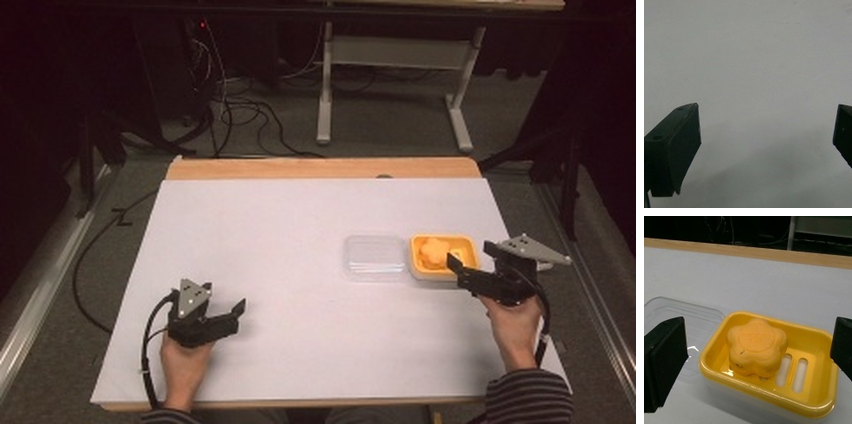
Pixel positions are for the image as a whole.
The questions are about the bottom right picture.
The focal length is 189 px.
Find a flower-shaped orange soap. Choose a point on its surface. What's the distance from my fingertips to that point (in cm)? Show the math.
Where the fingertips would meet: at (757, 330), depth ≈ 11.2 cm
Flower-shaped orange soap: at (757, 346), depth ≈ 18.1 cm
Ahead = object depth - fingertip depth = 18.1 - 11.2 = 6.9 cm
Right of the fingertips ≈ 0.5 cm
Down from the fingertips ≈ 1.9 cm
Straight-line distance = √(ahead² + right² + down²) = √(6.9² + 0.5² + 1.9²) = 7.2 cm
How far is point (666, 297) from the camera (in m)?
0.318
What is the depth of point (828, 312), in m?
0.269
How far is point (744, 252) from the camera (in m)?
0.446
